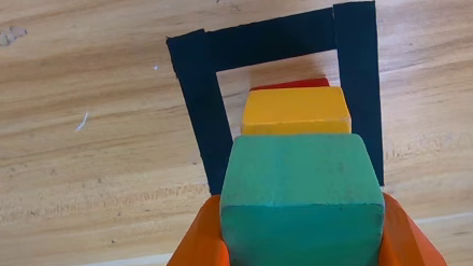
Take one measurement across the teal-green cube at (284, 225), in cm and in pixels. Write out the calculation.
Physical span ~ 4.3 cm
Edge pixels: (222, 227), (383, 223)
Span in pixels = sqrt((383 - 222)**2 + (227 - 223)**2) = 161 px
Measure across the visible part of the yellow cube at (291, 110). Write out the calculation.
Physical span ~ 3.8 cm
Edge pixels: (244, 112), (347, 109)
Span in pixels = sqrt((347 - 244)**2 + (112 - 109)**2) = 103 px
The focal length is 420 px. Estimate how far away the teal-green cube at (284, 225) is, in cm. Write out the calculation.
Depth = focal length * physical span / span in pixels = 420 * 4.3 / 161 = 11.2 cm
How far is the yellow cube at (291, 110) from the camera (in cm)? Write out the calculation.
Depth = focal length * physical span / span in pixels = 420 * 3.8 / 103 = 15.5 cm
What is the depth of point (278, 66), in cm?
21.5
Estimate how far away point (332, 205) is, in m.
0.111
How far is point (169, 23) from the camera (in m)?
0.205
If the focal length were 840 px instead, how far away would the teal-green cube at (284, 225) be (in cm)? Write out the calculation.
Depth = focal length * physical span / span in pixels = 840 * 4.3 / 161 = 22.4 cm
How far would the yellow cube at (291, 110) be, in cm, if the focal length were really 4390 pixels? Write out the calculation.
Depth = focal length * physical span / span in pixels = 4390 * 3.8 / 103 = 162.0 cm
